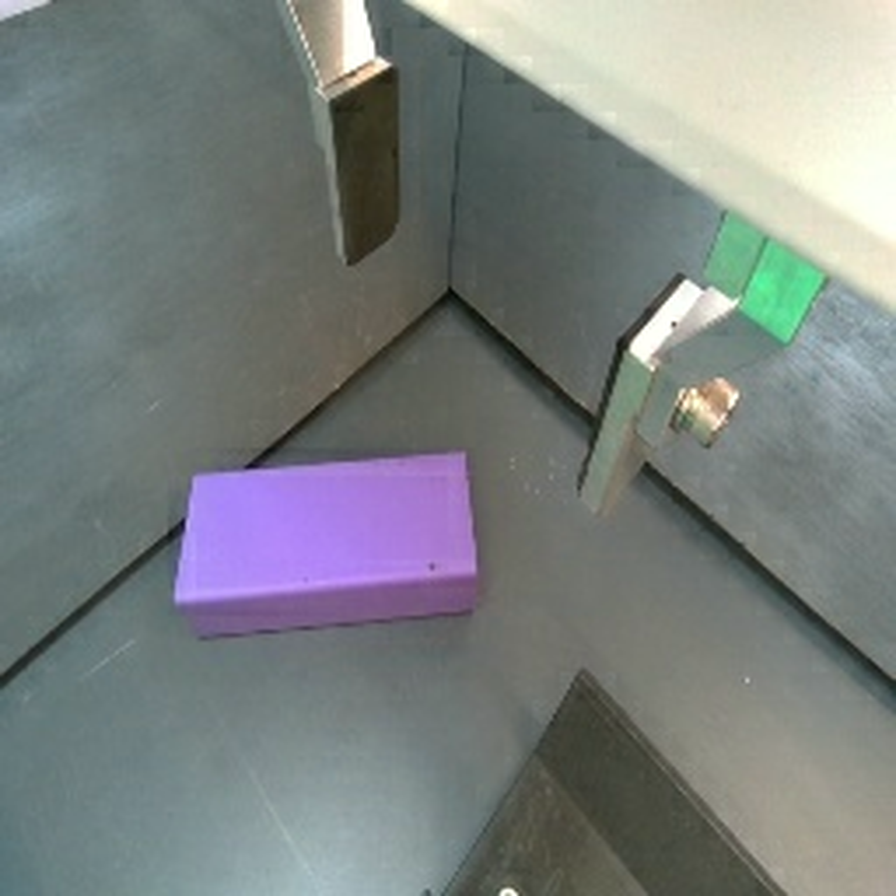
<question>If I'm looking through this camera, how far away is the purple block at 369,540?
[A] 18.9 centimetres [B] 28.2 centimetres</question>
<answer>B</answer>
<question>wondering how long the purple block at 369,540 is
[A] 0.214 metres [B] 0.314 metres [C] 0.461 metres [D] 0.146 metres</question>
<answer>D</answer>
